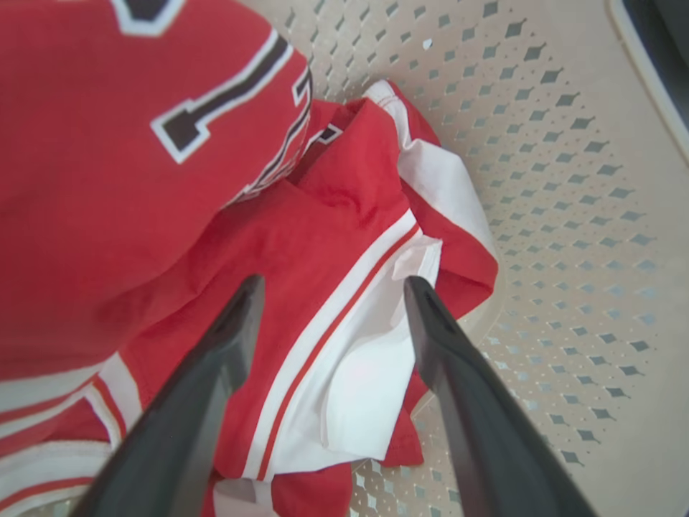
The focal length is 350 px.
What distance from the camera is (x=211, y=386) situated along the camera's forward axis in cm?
7.2

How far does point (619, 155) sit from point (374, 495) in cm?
21.4

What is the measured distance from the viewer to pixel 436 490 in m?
0.188

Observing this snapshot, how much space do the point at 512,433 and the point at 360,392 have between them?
131mm

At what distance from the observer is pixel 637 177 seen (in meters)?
0.148

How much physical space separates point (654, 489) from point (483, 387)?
0.123 meters

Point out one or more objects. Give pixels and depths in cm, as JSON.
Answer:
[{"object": "clothing", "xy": [340, 337], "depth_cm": 18.2}]

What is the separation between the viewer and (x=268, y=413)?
0.572 feet

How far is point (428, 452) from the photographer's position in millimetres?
207

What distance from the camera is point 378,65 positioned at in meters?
0.174

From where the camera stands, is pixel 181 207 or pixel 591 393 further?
pixel 591 393

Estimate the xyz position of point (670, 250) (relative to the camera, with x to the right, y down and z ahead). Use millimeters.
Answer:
(142, -4, 152)

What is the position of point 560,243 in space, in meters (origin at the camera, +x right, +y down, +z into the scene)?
(0.119, -0.008, 0.195)

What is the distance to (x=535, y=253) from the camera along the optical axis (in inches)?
8.31

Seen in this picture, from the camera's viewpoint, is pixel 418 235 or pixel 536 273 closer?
pixel 418 235

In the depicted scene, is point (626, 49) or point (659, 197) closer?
point (626, 49)

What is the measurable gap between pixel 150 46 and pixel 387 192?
0.126 meters

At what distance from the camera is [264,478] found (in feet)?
0.584
